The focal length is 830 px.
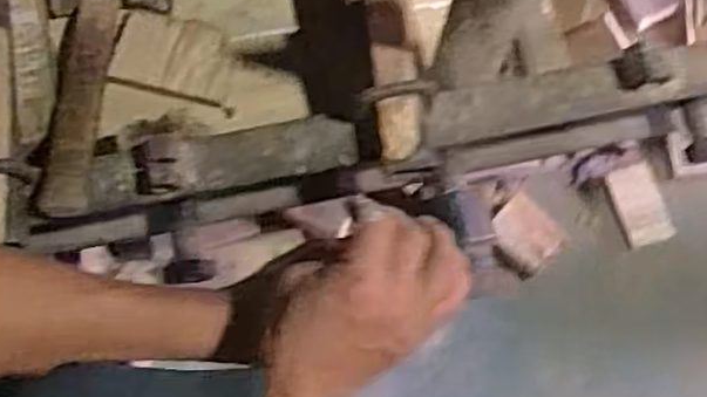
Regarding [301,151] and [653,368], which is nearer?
[301,151]

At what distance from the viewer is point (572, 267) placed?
5.113 ft

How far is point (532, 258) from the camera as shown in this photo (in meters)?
1.471

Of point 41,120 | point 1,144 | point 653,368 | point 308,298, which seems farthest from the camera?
point 653,368

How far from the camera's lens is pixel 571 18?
5.350ft

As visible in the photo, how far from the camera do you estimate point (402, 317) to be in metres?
0.490

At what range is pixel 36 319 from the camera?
491mm

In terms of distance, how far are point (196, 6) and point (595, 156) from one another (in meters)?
0.951

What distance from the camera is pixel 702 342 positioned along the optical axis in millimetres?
1496

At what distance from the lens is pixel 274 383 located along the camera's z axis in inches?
18.60

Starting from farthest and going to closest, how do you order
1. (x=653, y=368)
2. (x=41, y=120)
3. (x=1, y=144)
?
(x=653, y=368) → (x=41, y=120) → (x=1, y=144)

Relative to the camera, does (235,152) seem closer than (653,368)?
Yes

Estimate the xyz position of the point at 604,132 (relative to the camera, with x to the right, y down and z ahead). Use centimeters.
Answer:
(26.7, -7.0, 87.5)

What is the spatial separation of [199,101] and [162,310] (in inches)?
14.08

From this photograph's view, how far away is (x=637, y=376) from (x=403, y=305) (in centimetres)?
113.9

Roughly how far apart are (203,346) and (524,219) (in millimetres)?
1064

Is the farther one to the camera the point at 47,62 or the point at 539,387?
the point at 539,387

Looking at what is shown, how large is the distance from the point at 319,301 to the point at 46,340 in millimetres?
161

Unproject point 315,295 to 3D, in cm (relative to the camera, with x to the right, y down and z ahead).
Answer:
(-2.1, 5.5, 47.4)

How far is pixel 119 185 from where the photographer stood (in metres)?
0.760

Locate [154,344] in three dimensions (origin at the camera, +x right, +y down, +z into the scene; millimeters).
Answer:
(-121, 89, 515)

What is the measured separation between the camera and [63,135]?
0.748m

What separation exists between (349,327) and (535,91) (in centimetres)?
38.9
